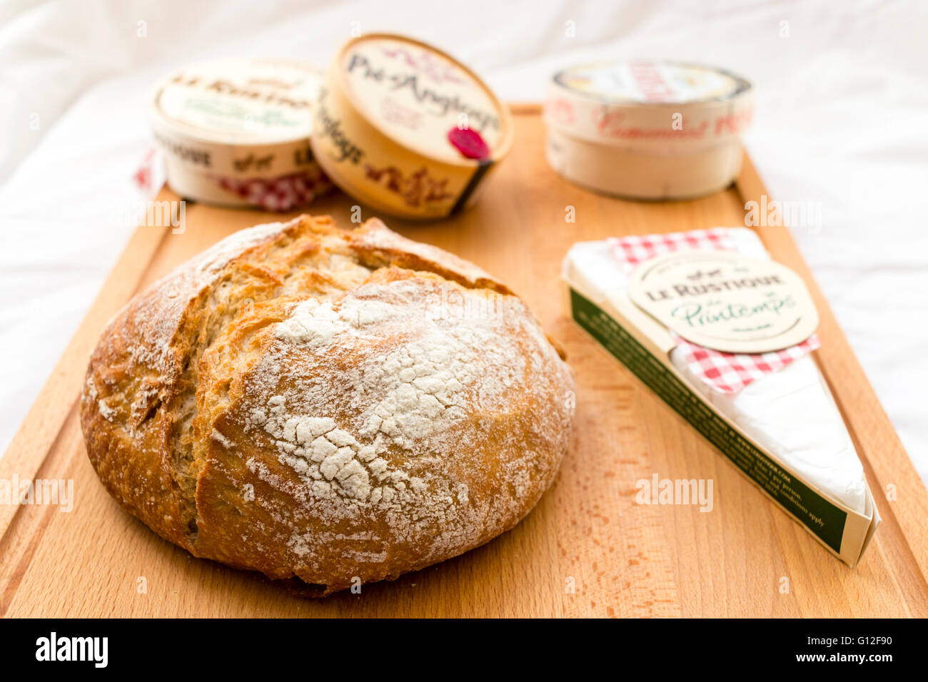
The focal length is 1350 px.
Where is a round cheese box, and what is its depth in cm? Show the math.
Location: (648, 128)
Edge pixels: (547, 126), (744, 128)
Span in the image = √((744 - 547)² + (128 - 126)²) = 197 px
Physical span ≈ 10.6 cm
Distance from the camera = focal length × physical span / span in the image = 1350 × 10.6 / 197 = 72.6 cm
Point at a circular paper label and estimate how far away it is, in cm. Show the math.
Location: (652, 82)
Edge pixels: (554, 78), (749, 85)
Span in the image = √((749 - 554)² + (85 - 78)²) = 195 px
Physical span ≈ 10.8 cm
Distance from the camera = focal length × physical span / span in the image = 1350 × 10.8 / 195 = 74.8 cm
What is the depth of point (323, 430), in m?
0.482
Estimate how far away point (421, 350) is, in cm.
50.2
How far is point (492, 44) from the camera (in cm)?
92.6
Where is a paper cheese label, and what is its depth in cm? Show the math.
Location: (724, 301)
Edge pixels: (630, 282), (817, 319)
Span in the image = √((817 - 630)² + (319 - 282)²) = 191 px
Physical span ≈ 8.4 cm
Distance from the camera = focal length × physical span / span in the image = 1350 × 8.4 / 191 = 59.4 cm
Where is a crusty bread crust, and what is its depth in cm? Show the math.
Location: (325, 406)
Edge pixels: (84, 401), (571, 409)
Span in the image = √((571 - 84)² + (409 - 401)²) = 487 px
Physical span ≈ 17.9 cm
Distance from the camera = focal length × physical span / span in the image = 1350 × 17.9 / 487 = 49.6 cm
